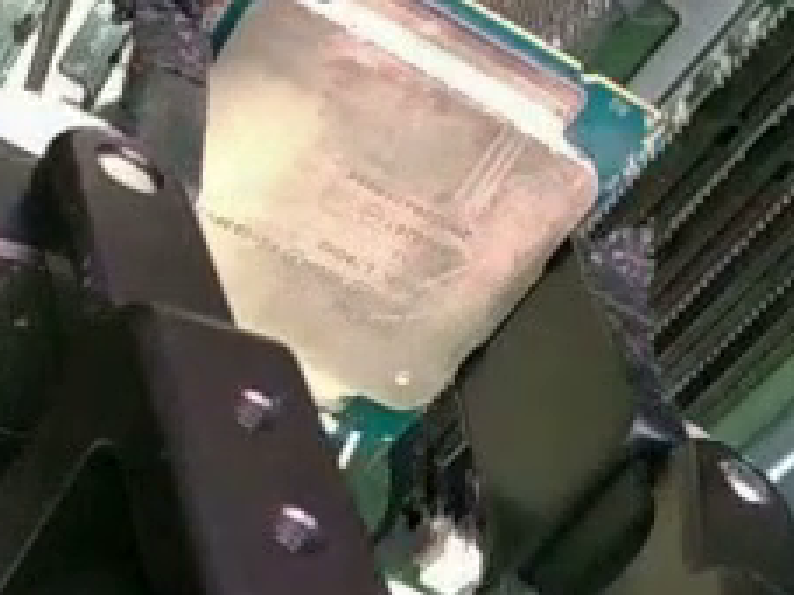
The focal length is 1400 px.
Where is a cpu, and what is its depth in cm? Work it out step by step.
Pixel: (386, 180)
Edge pixels: (208, 78), (532, 279)
Apparent size = √((532 - 208)² + (279 - 78)²) = 381 px
Real size ≈ 4.2 cm
Distance = focal length · real size / apparent size = 1400 · 4.2 / 381 = 15.4 cm
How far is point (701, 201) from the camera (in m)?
0.196
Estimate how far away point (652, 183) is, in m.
0.194
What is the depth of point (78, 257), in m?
0.100
